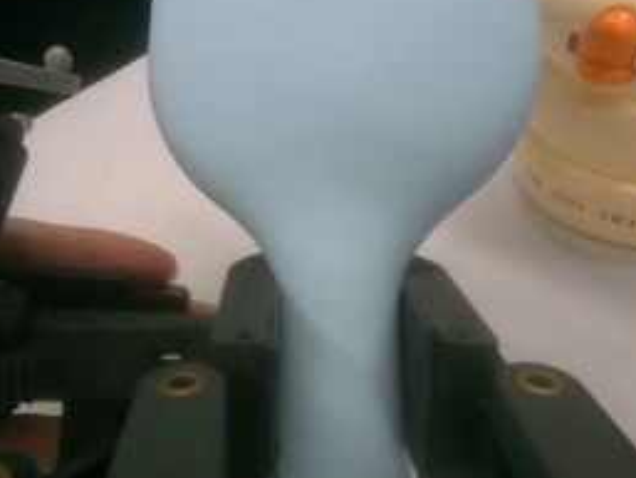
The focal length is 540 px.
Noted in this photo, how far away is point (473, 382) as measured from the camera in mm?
74

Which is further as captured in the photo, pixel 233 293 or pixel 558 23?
pixel 558 23

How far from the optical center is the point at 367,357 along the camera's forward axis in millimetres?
85

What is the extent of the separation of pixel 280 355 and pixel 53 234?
0.096 meters

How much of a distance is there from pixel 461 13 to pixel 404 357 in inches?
2.10

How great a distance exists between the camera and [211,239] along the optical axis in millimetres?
270

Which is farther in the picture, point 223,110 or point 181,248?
point 181,248

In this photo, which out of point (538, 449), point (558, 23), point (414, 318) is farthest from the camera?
point (558, 23)

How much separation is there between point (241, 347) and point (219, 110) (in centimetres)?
3.8

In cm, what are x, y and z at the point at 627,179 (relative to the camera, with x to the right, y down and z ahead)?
(10.9, -2.1, 19.8)

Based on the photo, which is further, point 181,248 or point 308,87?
point 181,248

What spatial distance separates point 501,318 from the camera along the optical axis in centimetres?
20.7

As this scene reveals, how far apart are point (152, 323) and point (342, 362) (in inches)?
2.51

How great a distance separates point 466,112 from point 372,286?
0.031m

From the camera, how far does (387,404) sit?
86 mm

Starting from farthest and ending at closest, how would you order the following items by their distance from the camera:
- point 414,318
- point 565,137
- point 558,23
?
point 565,137 → point 558,23 → point 414,318

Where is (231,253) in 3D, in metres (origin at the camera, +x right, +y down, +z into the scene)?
(-0.042, 0.007, 0.260)

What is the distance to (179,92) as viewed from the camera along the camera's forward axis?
3.41 inches

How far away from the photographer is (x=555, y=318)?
8.02 inches

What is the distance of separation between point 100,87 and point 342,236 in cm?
39.6

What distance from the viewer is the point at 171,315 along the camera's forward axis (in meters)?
0.137

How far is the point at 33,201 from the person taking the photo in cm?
31.9

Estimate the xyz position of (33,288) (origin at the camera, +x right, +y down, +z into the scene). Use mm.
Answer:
(-74, 13, 136)
